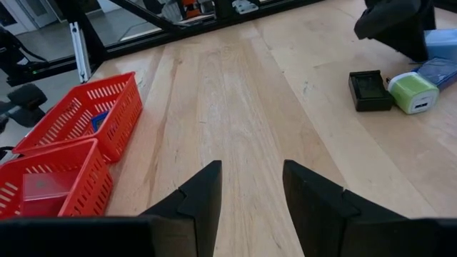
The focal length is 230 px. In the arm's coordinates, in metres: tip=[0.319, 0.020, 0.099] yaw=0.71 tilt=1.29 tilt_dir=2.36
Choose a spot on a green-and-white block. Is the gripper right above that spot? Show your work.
Green-and-white block: at (414, 93)
Where the gripper would land: below the image
Error right in the image ≈ 0.159 m
Error up in the image ≈ 0.127 m
Image right, in the arm's axes = (cos(yaw), sin(yaw)) = (cos(0.71), sin(0.71)) = (0.758, 0.652)
Image up, in the arm's axes = (-sin(yaw), cos(yaw)) = (-0.652, 0.758)
Move = error right × image right + error up × image up = 0.159 × (0.758, 0.652) + 0.127 × (-0.652, 0.758) = (0.038, 0.200) m
Goal = tip + move = (0.319, 0.020) + (0.038, 0.200) = (0.357, 0.220) m
Distance to move = √(0.038² + 0.200²) = 0.204 m
Lined up (within 0.02 m)? 0.204 ≥ 0.02, so no
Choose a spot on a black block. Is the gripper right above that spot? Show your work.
Black block: at (369, 88)
Where the gripper would land: below the image
Error right in the image ≈ 0.136 m
Error up in the image ≈ 0.168 m
Image right, in the arm's axes = (cos(yaw), sin(yaw)) = (cos(0.71), sin(0.71)) = (0.758, 0.652)
Image up, in the arm's axes = (-sin(yaw), cos(yaw)) = (-0.652, 0.758)
Move = error right × image right + error up × image up = 0.136 × (0.758, 0.652) + 0.168 × (-0.652, 0.758) = (-0.006, 0.216) m
Goal = tip + move = (0.319, 0.020) + (-0.006, 0.216) = (0.313, 0.236) m
Distance to move = √((-0.006)² + 0.216²) = 0.216 m
Lined up (within 0.02 m)? 0.216 ≥ 0.02, so no
